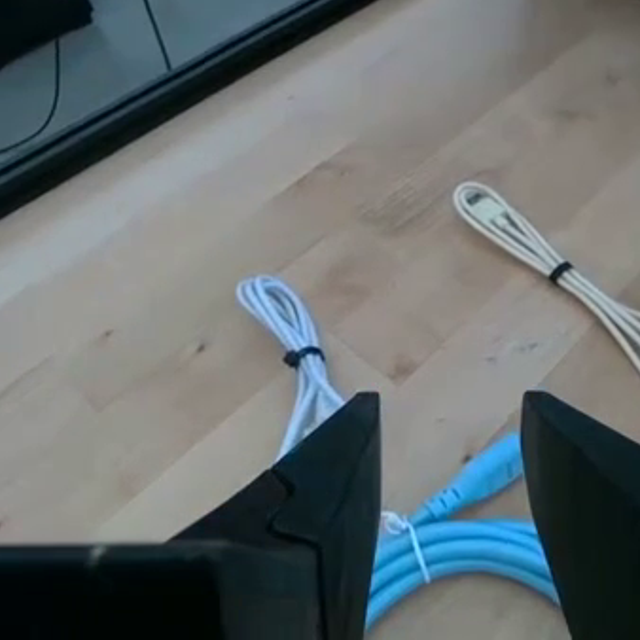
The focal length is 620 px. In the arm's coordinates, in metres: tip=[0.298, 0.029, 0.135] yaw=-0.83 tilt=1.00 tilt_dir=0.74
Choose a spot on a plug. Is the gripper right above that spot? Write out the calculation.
Plug: pixel (493, 470)
Going straight down, the gripper lands at: (421, 597)
Error right in the picture ≈ 0.029 m
Error up in the picture ≈ 0.044 m
Picture right, in the arm's axes = (cos(yaw), sin(yaw)) = (cos(-0.83), sin(-0.83)) = (0.675, -0.738)
Picture up, in the arm's axes = (-sin(yaw), cos(yaw)) = (0.738, 0.675)
Move = error right × picture right + error up × picture up = 0.029 × (0.675, -0.738) + 0.044 × (0.738, 0.675) = (0.052, 0.008) m
Goal = tip + move = (0.298, 0.029) + (0.052, 0.008) = (0.350, 0.037) m
Length of the move = √(0.052² + 0.008²) = 0.053 m
Lined up (within 0.02 m)? 0.053 ≥ 0.02, so no
